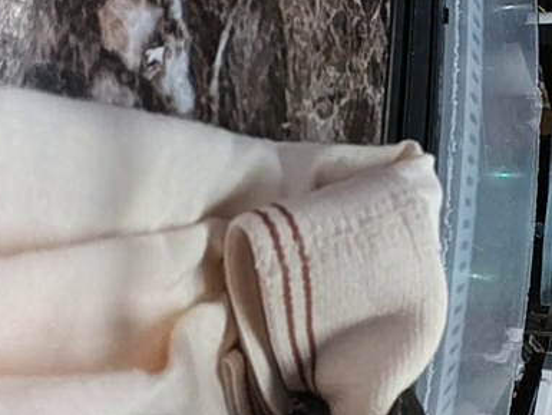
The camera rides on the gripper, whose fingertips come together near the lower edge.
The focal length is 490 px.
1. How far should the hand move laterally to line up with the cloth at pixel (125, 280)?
My estimate is 3.0 cm left.
